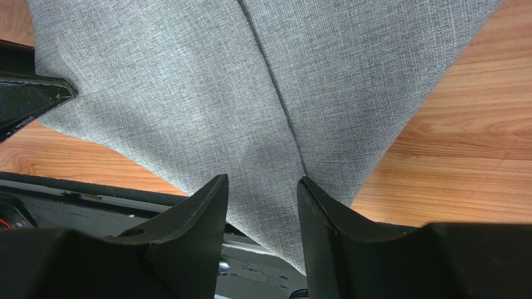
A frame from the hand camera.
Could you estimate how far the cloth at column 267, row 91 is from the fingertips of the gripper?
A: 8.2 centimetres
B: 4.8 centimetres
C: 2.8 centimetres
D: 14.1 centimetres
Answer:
B
